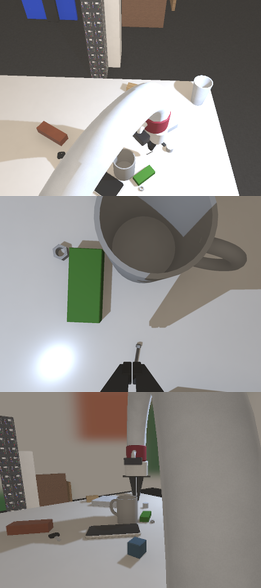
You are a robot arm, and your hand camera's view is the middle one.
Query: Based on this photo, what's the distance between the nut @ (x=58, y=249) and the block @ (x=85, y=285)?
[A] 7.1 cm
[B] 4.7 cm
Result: [B]
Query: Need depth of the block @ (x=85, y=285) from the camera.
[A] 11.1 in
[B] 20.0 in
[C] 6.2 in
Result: [C]
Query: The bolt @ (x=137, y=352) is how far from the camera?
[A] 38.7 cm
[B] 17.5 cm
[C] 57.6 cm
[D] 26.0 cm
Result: [B]
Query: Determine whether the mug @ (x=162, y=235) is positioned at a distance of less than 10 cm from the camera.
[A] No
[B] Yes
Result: [A]
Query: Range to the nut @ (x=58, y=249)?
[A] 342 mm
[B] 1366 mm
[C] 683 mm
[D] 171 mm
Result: [D]
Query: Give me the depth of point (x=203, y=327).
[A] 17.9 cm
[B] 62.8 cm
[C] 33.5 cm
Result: [A]
